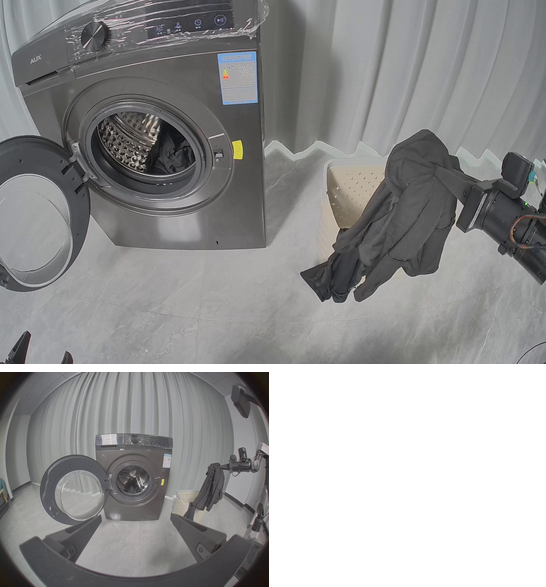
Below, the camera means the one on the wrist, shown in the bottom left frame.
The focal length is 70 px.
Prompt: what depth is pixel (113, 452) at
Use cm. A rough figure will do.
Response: Around 50 centimetres

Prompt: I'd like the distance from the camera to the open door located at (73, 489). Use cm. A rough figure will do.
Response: Around 123 centimetres

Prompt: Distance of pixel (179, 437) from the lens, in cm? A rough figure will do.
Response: Around 88 centimetres

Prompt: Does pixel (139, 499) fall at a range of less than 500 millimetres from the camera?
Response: Nope

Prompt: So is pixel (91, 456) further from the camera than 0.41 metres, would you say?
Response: Yep

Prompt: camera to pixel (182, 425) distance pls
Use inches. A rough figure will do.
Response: Around 31 inches

